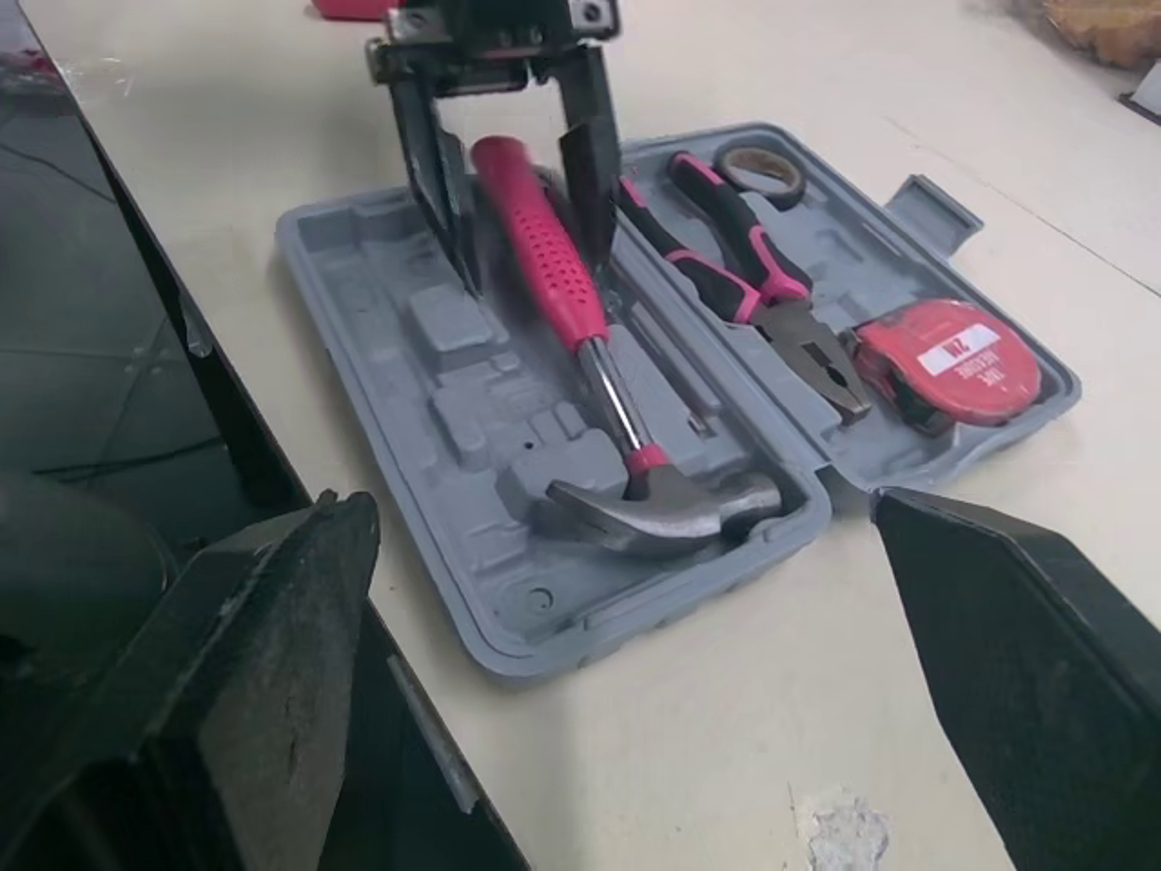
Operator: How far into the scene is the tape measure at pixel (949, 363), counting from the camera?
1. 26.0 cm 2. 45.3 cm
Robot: 1
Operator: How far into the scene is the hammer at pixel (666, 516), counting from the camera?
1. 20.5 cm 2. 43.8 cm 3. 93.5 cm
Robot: 1
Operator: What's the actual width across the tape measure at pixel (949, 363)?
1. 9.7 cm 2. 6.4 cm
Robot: 2
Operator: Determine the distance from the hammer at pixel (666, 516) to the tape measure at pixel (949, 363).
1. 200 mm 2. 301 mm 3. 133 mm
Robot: 3
